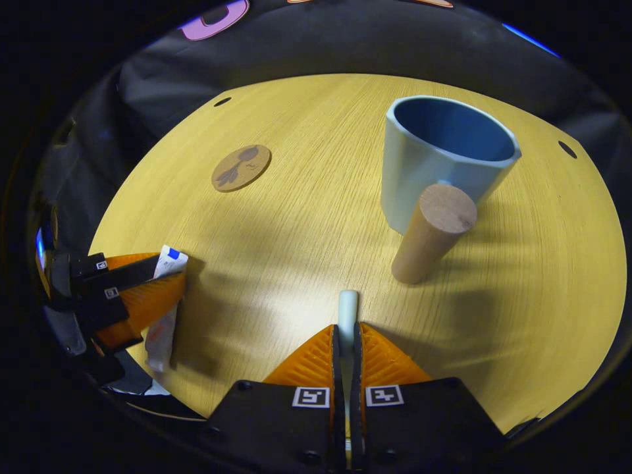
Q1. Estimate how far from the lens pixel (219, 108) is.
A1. 40.3 centimeters

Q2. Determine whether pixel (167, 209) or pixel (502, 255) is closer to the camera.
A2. Pixel (502, 255)

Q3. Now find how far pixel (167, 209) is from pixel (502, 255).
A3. 40.6 centimeters

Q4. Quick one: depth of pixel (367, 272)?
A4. 15.2 centimeters

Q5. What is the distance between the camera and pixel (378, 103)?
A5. 26.0 centimeters

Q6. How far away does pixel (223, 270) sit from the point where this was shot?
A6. 18.3 centimeters

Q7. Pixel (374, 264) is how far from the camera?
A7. 15.3 centimeters

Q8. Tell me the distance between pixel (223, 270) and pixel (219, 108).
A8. 49.4 centimeters

